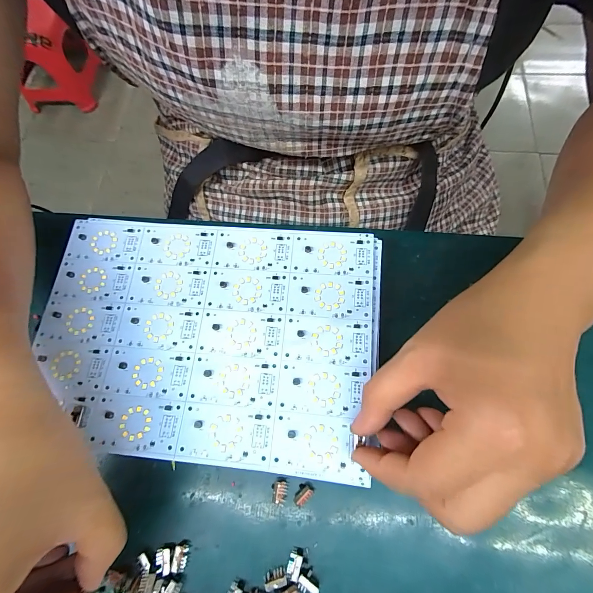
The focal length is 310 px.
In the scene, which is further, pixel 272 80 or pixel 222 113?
pixel 222 113

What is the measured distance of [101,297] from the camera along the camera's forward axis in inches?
9.22

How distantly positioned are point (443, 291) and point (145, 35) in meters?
0.24

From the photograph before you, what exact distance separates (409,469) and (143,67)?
0.832ft

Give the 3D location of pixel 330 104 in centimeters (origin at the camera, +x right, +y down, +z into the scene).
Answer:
(1.9, -10.8, 17.5)

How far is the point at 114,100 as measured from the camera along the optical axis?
130.4 centimetres

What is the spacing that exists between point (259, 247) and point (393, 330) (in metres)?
0.12

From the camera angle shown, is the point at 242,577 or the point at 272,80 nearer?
the point at 272,80

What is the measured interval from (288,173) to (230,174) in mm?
55

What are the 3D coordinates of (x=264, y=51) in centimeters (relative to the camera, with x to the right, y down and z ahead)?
(-1.6, -12.5, 16.0)

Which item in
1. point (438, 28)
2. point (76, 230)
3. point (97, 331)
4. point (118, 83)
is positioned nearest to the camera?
point (438, 28)

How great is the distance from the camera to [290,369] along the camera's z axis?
0.21m

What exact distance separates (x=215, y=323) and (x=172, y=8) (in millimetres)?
170

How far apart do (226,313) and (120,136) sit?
1.41 m

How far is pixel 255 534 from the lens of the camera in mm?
199

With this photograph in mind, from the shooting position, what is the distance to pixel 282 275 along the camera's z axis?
0.23m

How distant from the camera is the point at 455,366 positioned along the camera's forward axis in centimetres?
14.2

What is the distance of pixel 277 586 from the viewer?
0.18 metres

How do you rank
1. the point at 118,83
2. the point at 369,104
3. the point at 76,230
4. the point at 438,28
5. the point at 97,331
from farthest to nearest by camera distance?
the point at 118,83
the point at 76,230
the point at 97,331
the point at 369,104
the point at 438,28

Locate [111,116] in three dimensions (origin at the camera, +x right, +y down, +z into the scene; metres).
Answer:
(-0.755, -0.734, 1.275)

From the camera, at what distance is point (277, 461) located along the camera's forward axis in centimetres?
19.1

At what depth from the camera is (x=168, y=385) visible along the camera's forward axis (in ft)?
0.69

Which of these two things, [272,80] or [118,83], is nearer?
[272,80]
